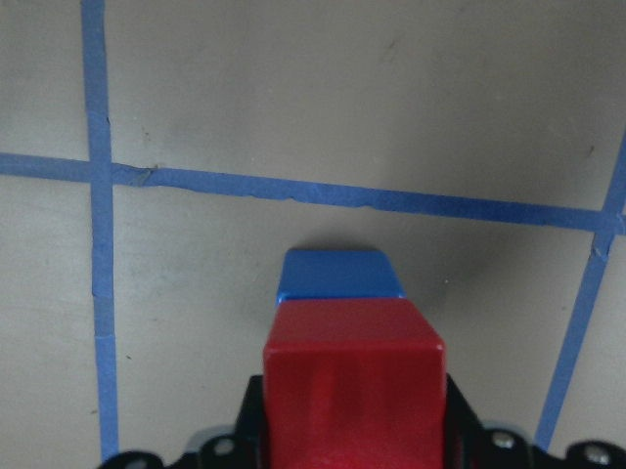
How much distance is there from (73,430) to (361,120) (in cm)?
22.5

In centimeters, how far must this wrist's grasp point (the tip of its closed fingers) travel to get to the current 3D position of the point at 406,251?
8.3

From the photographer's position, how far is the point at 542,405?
245 millimetres

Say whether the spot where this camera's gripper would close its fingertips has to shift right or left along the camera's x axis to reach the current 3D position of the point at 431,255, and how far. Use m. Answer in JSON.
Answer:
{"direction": "right", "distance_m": 0.045}

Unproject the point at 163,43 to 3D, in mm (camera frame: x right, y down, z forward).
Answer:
(-64, -81, 192)

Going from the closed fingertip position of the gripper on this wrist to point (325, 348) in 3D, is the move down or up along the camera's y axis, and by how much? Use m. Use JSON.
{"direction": "up", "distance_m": 0.024}

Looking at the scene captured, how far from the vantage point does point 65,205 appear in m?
0.212

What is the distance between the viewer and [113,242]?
0.217 metres

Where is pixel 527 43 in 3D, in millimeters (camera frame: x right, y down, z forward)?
(90, -81, 192)

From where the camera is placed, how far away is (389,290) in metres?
0.176

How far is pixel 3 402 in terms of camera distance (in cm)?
24.4

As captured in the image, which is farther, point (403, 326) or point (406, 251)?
point (406, 251)

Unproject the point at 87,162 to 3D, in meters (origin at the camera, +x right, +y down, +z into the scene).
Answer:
(-0.103, -0.033, 0.206)

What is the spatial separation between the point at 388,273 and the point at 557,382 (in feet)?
0.412

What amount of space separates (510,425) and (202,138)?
221mm

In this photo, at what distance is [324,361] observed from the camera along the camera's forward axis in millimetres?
132

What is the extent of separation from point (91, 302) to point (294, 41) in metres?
0.158

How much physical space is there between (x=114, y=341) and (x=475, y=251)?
18.6 centimetres

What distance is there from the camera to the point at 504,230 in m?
0.216

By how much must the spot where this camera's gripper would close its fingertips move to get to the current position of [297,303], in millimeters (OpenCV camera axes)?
(-18, -32, 6)

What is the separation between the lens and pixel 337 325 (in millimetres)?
146

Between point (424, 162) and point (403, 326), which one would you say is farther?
point (424, 162)

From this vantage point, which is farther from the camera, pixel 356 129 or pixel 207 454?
pixel 356 129

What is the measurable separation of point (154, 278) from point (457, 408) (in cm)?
15.4

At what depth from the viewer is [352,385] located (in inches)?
5.18

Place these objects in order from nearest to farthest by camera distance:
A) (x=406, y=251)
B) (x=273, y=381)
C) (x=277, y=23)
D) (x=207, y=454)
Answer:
1. (x=207, y=454)
2. (x=273, y=381)
3. (x=277, y=23)
4. (x=406, y=251)

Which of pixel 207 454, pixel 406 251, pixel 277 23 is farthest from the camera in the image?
pixel 406 251
